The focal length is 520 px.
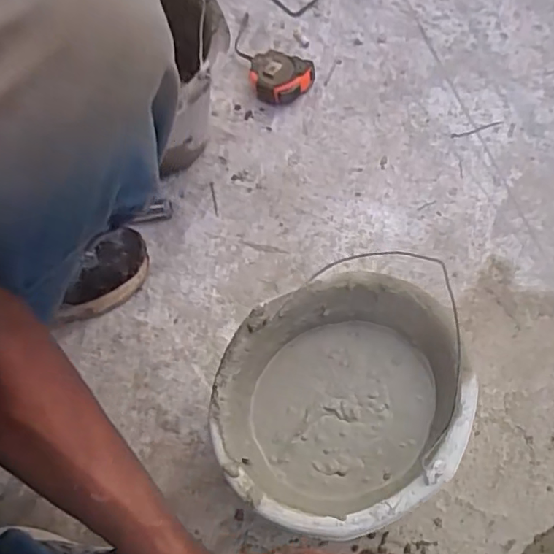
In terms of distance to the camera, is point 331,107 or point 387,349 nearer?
point 387,349

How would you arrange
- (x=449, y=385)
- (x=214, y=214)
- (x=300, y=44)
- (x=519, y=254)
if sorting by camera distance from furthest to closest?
(x=300, y=44) → (x=214, y=214) → (x=519, y=254) → (x=449, y=385)

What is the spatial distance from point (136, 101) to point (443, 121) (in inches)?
22.06

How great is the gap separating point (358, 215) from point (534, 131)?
0.298 m

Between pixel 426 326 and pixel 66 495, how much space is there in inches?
13.83

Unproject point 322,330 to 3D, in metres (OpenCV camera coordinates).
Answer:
(0.051, 0.060, 0.571)

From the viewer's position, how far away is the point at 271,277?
2.378ft

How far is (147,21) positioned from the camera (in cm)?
35.9

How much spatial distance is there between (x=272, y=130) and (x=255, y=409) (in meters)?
0.451

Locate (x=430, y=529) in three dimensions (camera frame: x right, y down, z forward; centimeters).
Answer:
(17.9, 29.6, 56.3)

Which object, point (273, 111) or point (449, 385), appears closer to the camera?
point (449, 385)

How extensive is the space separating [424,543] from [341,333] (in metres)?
0.267

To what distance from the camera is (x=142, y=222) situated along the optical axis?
76.9 centimetres

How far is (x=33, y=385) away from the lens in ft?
1.188

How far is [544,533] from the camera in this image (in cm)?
54.0

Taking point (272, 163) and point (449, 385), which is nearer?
point (449, 385)

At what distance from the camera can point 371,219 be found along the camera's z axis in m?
0.742

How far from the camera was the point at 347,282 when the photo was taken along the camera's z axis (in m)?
0.528

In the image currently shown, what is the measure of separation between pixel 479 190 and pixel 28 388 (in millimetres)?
622

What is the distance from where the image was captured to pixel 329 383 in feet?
1.790

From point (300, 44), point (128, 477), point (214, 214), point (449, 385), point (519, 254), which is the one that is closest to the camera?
point (128, 477)

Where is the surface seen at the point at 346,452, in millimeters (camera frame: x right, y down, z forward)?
(71, 180, 513)

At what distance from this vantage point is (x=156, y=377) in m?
0.680
